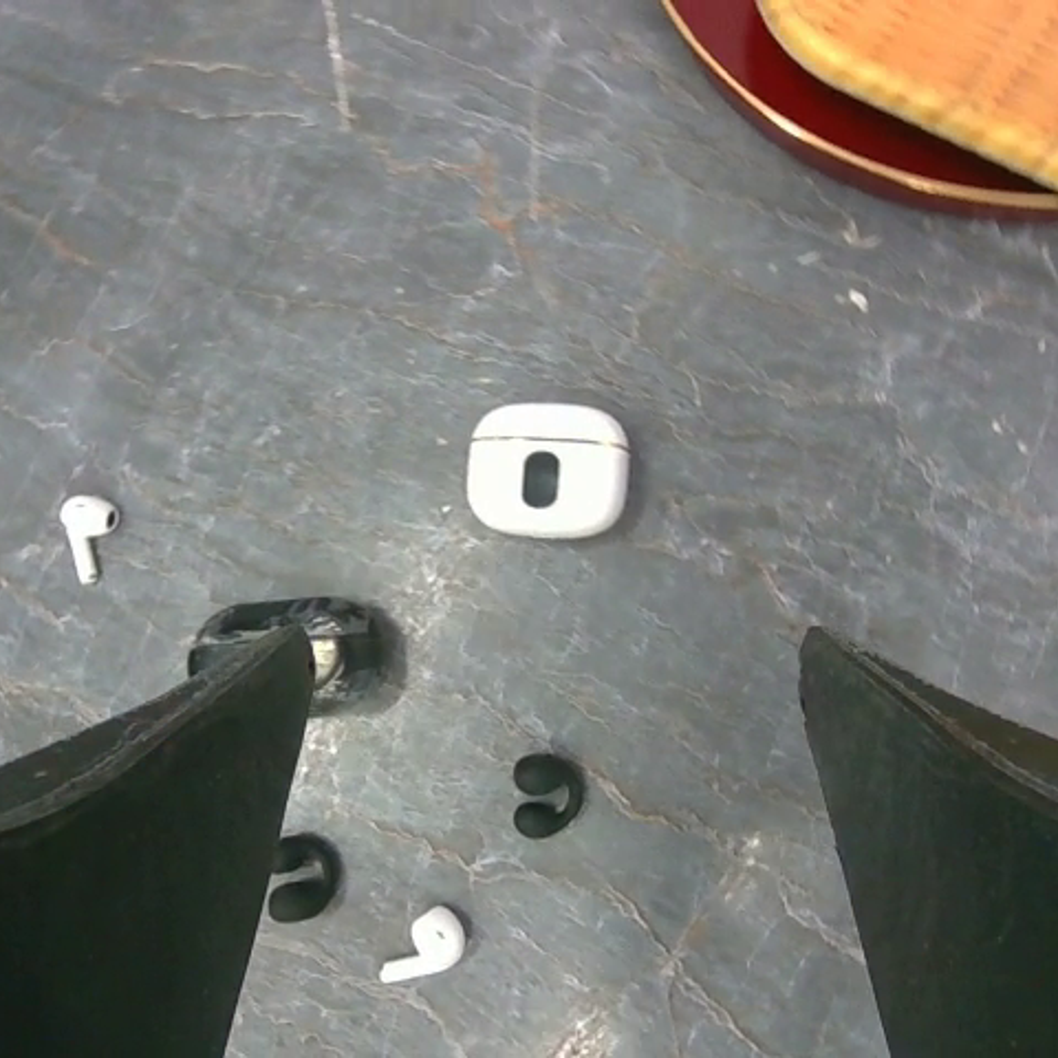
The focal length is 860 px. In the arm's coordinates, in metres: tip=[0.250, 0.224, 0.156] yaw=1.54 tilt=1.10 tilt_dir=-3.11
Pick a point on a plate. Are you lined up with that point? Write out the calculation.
Plate: at (845, 137)
Where the gripper would land, going straight down: (614, 688)
Gap right in the picture ~ 0.086 m
Gap up in the picture ~ 0.184 m
Picture right, in the arm's axes = (cos(yaw), sin(yaw)) = (cos(1.54), sin(1.54)) = (0.031, 1.000)
Picture up, in the arm's axes = (-sin(yaw), cos(yaw)) = (-1.000, 0.031)
Move = gap right * picture right + gap up * picture up = 0.086 * (0.031, 1.000) + 0.184 * (-1.000, 0.031) = (-0.181, 0.092) m
Target = tip + move = (0.250, 0.224) + (-0.181, 0.092) = (0.069, 0.316) m
Distance to move = sqrt((-0.181)**2 + 0.092**2) = 0.203 m
Lined up (within 0.02 m)? 0.203 >= 0.02, so no
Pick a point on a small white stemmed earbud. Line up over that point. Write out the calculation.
Small white stemmed earbud: at (439, 935)
Where the gripper would land, going straight down: (614, 688)
Gap right in the picture ~ -0.056 m
Gap up in the picture ~ -0.076 m
Picture right, in the arm's axes = (cos(yaw), sin(yaw)) = (cos(1.54), sin(1.54)) = (0.031, 1.000)
Picture up, in the arm's axes = (-sin(yaw), cos(yaw)) = (-1.000, 0.031)
Move = gap right * picture right + gap up * picture up = -0.056 * (0.031, 1.000) + (-0.076) * (-1.000, 0.031) = (0.074, -0.058) m
Target = tip + move = (0.250, 0.224) + (0.074, -0.058) = (0.324, 0.166) m
Distance to move = sqrt(0.074**2 + (-0.058)**2) = 0.094 m
Lined up to begin with (within 0.02 m)? 0.094 >= 0.02, so no
